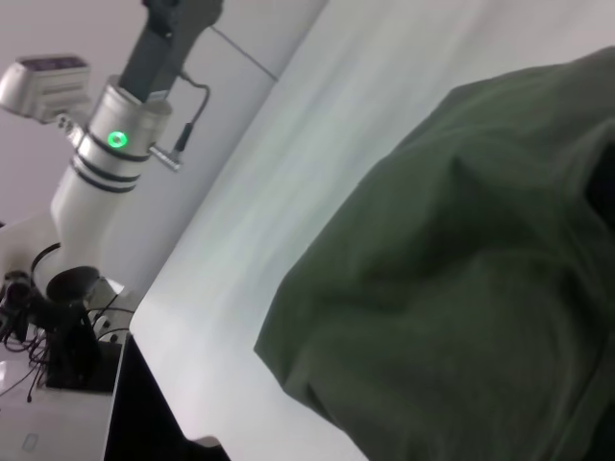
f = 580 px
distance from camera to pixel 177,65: 504 mm.
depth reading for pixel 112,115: 501 mm.
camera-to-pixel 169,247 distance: 918 mm.
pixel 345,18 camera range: 806 mm.
